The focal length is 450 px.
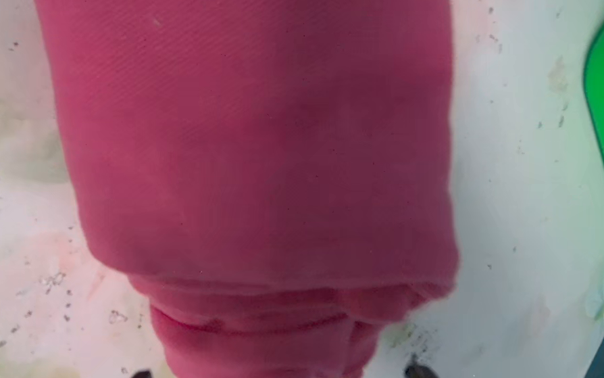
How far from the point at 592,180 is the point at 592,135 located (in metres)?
0.04

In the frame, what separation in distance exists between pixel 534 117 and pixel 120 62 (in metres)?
0.34

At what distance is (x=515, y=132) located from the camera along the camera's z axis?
0.35 meters

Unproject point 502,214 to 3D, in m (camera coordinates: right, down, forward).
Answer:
(0.151, 0.015, 0.365)

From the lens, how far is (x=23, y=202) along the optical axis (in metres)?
0.16

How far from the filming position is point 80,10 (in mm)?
110

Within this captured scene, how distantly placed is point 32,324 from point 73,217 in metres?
0.04

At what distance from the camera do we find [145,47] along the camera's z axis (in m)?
0.11

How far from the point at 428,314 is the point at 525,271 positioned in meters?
0.13

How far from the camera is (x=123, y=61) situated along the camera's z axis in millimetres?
113

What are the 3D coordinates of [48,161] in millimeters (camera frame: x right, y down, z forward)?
(-92, -9, 158)

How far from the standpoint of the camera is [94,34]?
0.11 meters

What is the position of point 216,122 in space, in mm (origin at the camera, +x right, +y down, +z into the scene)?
(-23, -17, 119)

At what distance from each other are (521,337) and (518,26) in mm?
252

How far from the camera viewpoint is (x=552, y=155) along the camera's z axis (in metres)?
0.40

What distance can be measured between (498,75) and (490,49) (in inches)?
0.84

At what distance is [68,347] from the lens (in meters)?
0.18

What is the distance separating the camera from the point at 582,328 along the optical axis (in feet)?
1.72
